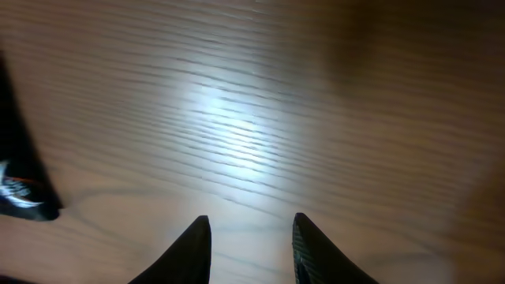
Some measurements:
| the jersey at 19,185 distance along gripper axis | 3 in. |
| the jersey at 19,185 lateral position vs fingertips | Left 7 in. |
